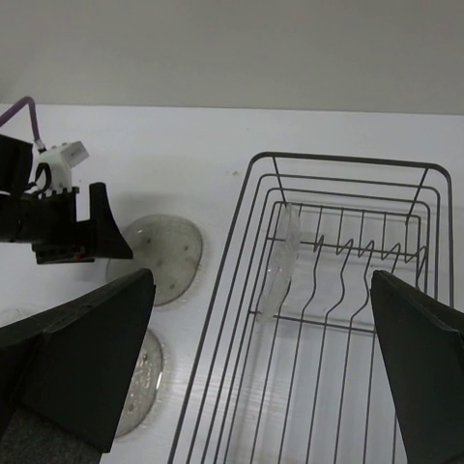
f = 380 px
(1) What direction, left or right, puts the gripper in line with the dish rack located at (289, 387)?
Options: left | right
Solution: right
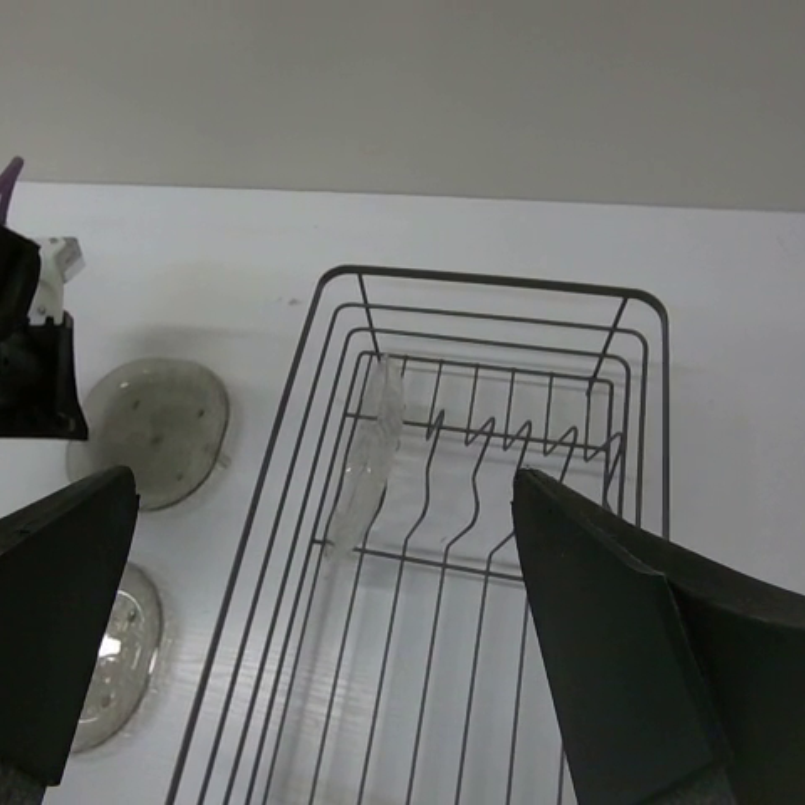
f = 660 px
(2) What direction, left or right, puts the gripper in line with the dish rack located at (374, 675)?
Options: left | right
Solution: right
